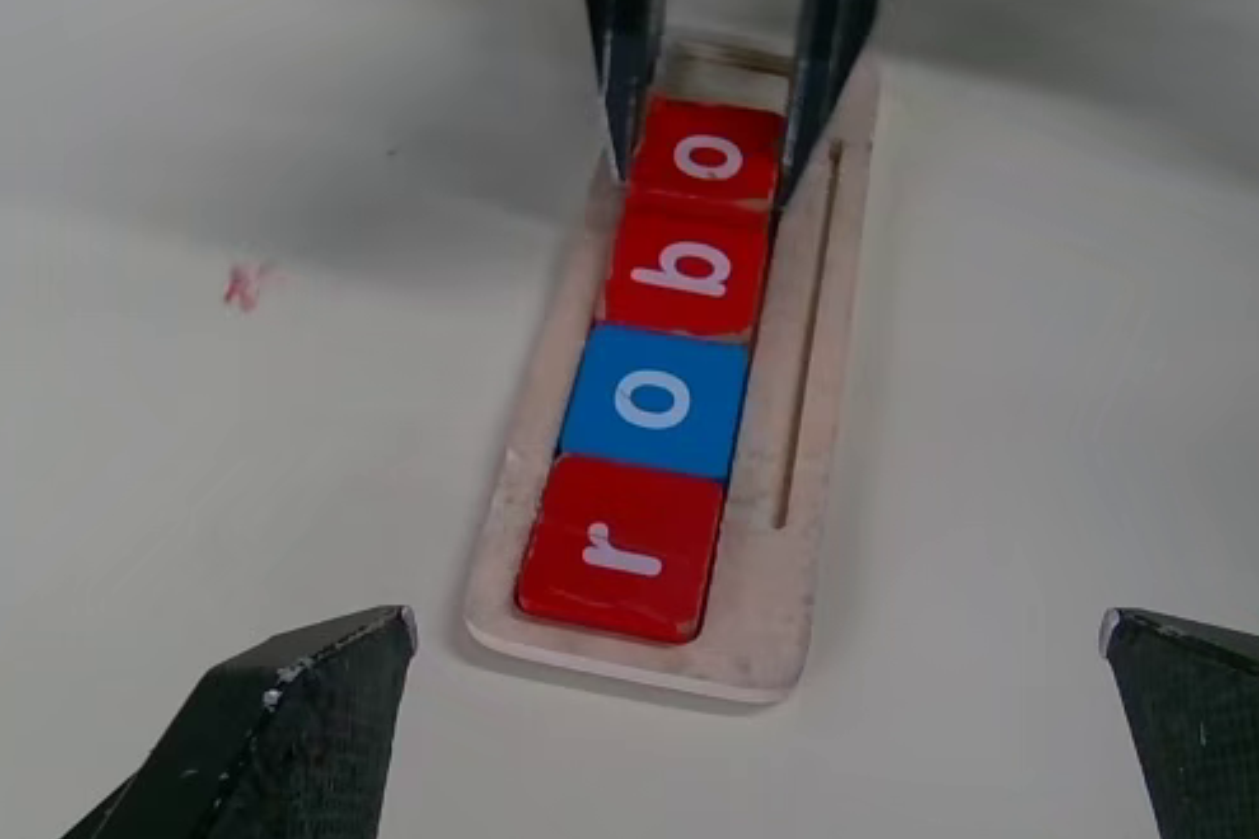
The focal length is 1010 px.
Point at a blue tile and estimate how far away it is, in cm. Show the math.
Position in the image: (657, 400)
Opposite edges: (576, 384), (739, 415)
Size in the image = sqrt((739 - 576)^2 + (415 - 384)^2) = 166 px
True size ≈ 3.0 cm
Depth = focal length * true size / size in the image = 1010 * 3.0 / 166 = 18.3 cm
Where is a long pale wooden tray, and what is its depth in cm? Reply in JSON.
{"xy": [749, 654], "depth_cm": 16.8}
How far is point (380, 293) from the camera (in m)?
0.199
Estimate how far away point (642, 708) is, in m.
0.167
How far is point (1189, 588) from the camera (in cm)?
18.5
